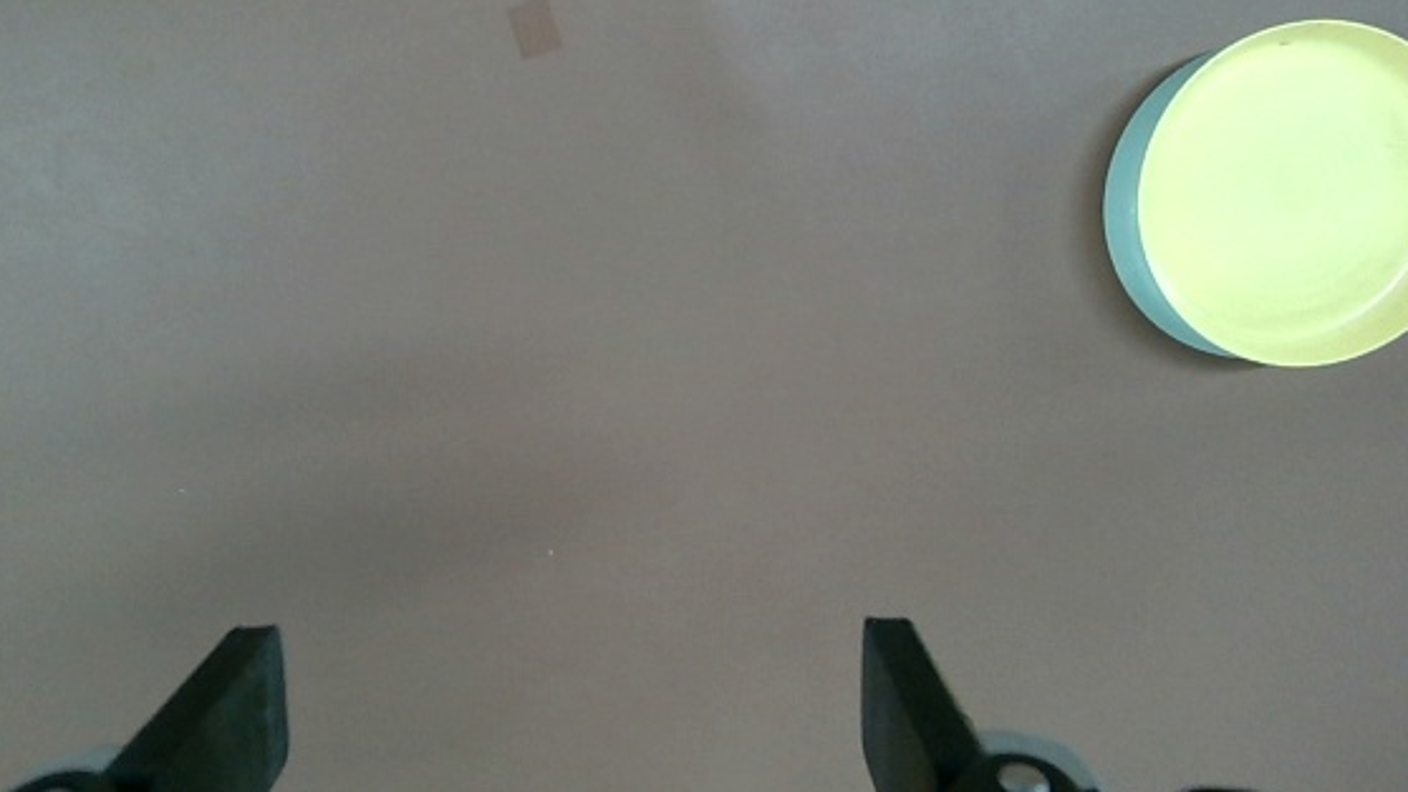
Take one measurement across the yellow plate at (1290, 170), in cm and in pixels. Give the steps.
Real span ~ 18.7 cm
Edge pixels: (1288, 26), (1288, 364)
Span in pixels = 364 - 26 = 338 px
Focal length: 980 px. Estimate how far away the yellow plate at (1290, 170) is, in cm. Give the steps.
Distance from the camera = focal length * real span / span in pixels = 980 * 18.7 / 338 = 54.2 cm
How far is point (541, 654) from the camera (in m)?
0.59
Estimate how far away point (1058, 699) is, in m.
0.59
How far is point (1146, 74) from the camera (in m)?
0.54
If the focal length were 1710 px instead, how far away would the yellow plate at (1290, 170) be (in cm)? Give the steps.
Distance from the camera = focal length * real span / span in pixels = 1710 * 18.7 / 338 = 94.6 cm
